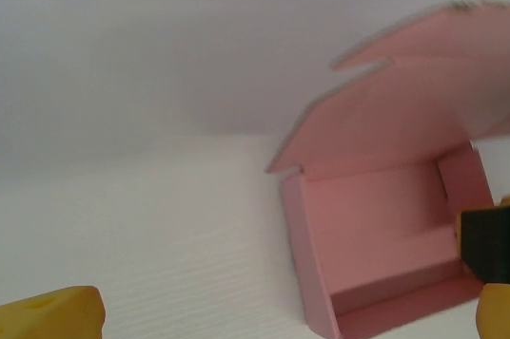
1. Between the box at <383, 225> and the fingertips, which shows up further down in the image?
The fingertips.
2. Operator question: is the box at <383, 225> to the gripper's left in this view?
No.
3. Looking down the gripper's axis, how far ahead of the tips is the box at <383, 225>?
6.9 inches.
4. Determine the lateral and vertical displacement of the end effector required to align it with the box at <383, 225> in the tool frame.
Right by 3.1 inches; down by 3.8 inches.
